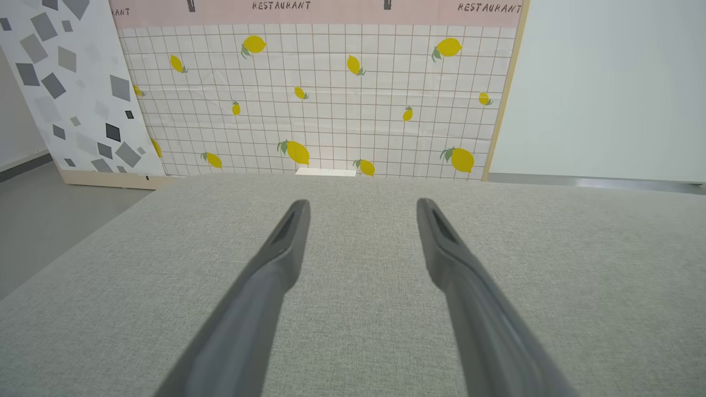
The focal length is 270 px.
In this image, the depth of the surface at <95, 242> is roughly 0.33 m.
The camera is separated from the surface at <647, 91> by 0.93 m.
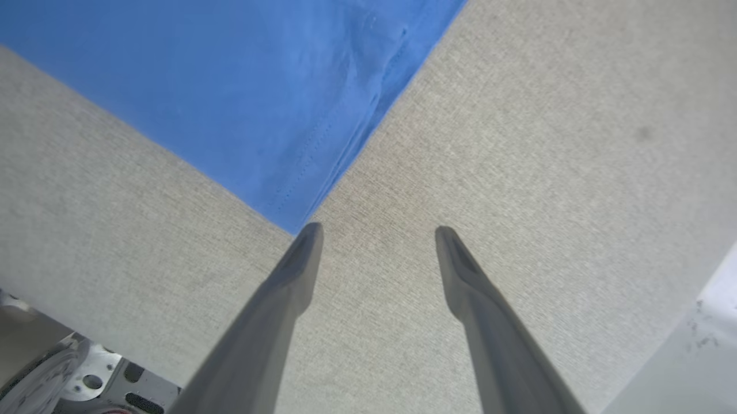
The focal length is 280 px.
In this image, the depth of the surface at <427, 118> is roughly 0.15 m.
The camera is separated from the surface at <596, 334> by 0.20 m.
